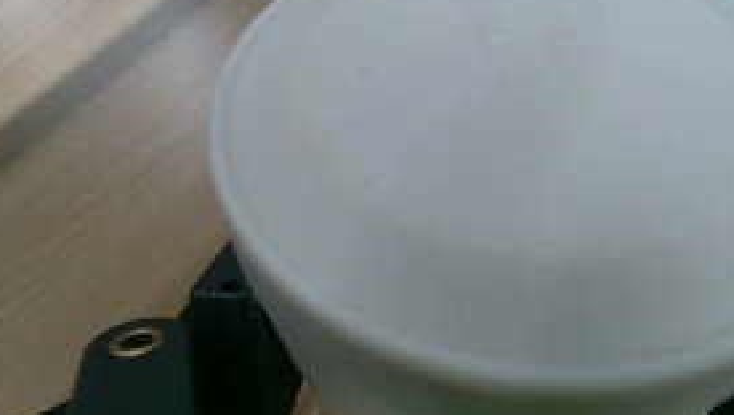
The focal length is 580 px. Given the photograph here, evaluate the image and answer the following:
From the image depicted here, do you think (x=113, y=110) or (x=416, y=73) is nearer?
(x=416, y=73)

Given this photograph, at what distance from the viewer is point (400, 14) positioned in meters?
0.075

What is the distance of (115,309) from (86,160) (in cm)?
8.1

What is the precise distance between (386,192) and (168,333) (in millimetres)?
35

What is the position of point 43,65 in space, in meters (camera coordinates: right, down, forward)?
(-0.165, -0.073, 0.307)

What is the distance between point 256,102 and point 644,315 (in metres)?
0.047

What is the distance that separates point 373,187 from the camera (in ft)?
0.198

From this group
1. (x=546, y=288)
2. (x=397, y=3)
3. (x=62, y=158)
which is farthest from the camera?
(x=62, y=158)

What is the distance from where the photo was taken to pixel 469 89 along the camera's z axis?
0.221 ft

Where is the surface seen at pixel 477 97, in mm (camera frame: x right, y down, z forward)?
(13, -13, 67)

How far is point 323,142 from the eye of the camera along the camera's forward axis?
6.4 cm

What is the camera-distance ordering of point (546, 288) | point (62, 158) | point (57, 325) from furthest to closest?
point (62, 158)
point (57, 325)
point (546, 288)

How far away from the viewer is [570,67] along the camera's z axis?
0.068 m

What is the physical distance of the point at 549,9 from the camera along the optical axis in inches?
2.93

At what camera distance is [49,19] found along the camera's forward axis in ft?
1.103

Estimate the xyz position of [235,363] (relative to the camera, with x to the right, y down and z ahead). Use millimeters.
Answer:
(-17, 21, 79)

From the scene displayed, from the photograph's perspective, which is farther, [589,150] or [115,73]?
[115,73]

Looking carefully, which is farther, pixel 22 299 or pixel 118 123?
pixel 118 123

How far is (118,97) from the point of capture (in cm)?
28.4

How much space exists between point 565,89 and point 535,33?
1.0cm

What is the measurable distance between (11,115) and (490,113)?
28.4 cm

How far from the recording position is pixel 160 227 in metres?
0.229

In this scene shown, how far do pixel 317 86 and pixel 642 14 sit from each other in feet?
0.143
